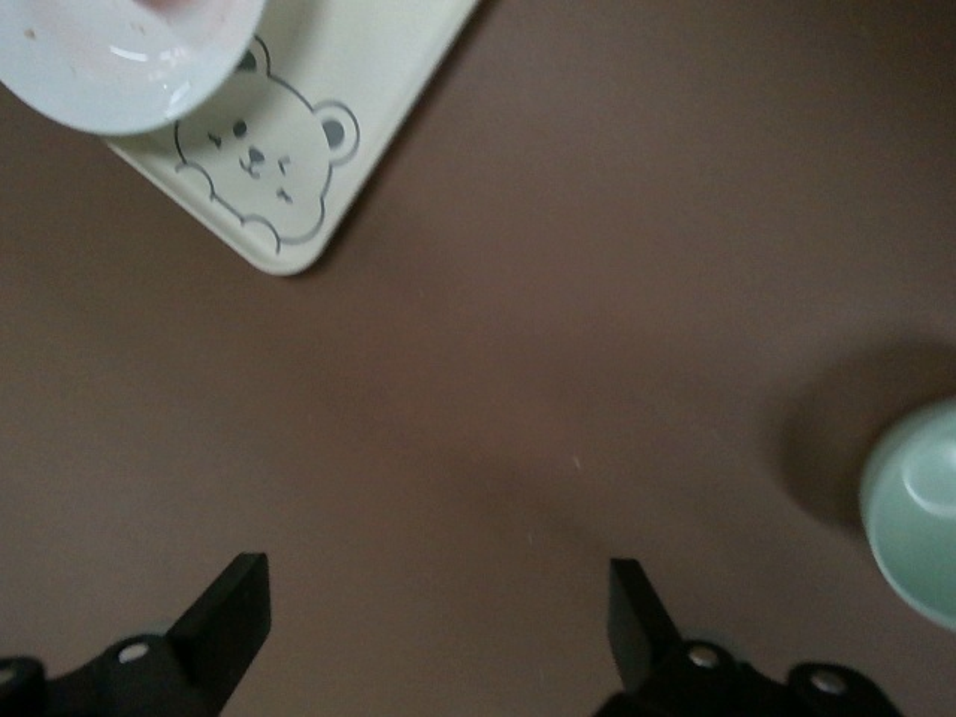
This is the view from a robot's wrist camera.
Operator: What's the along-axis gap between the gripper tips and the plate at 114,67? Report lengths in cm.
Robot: ~22.0 cm
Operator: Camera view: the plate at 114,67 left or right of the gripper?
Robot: left
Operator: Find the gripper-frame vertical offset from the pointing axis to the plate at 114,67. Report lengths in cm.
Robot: 21.8 cm up
